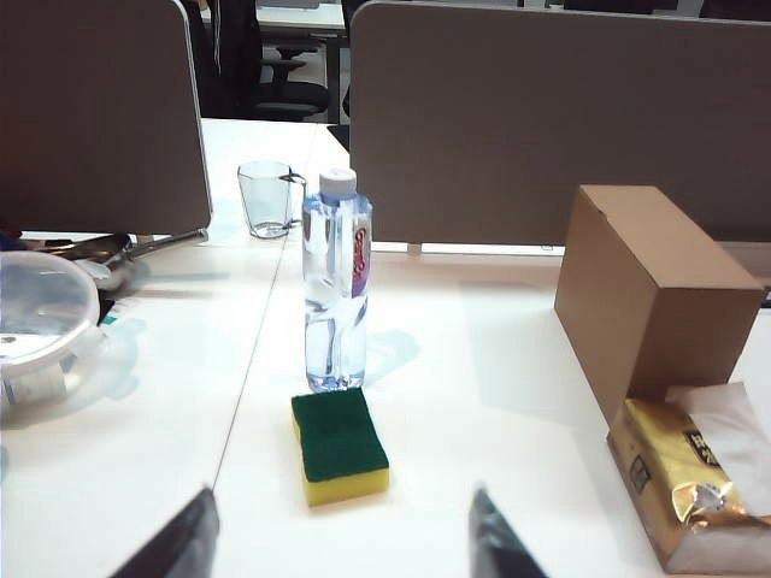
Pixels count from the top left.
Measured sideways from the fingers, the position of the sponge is 4.2 cm left.
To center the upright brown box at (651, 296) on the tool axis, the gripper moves 22.0 cm right and 14.8 cm down.
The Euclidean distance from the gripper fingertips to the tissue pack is 40.7 cm.
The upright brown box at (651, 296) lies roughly 43.0 cm from the fingertips.
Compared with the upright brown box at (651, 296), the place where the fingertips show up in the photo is lower.
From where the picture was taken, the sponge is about 47.3 cm away.
